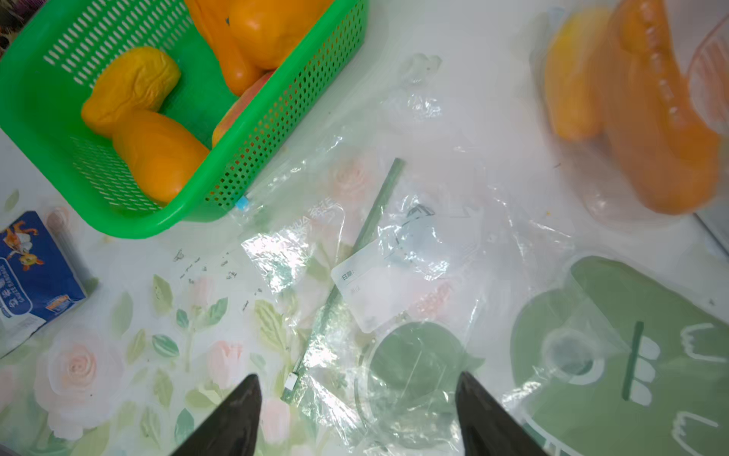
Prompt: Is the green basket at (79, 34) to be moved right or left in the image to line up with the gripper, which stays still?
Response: Right

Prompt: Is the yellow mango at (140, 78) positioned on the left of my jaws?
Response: Yes

